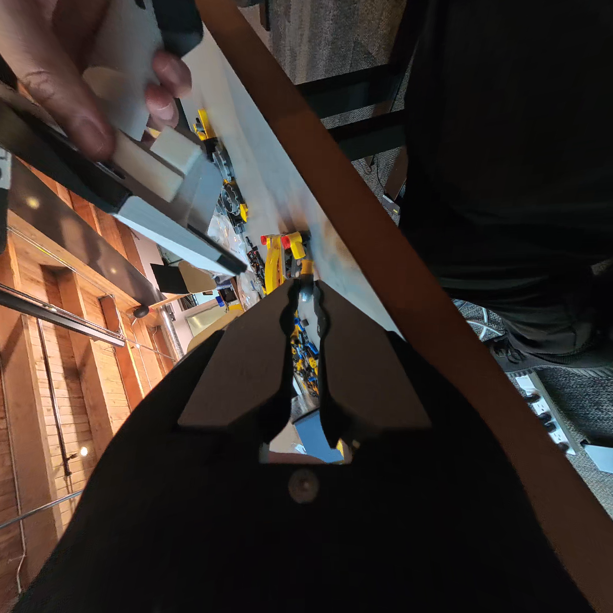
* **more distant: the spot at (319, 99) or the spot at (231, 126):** The spot at (319, 99)
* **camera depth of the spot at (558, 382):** 28.8 inches
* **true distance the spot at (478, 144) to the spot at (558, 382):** 36.3 inches
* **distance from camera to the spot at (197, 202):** 7.1 inches
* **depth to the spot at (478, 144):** 5.1 inches
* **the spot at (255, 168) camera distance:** 8.7 inches
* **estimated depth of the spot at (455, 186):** 6.0 inches
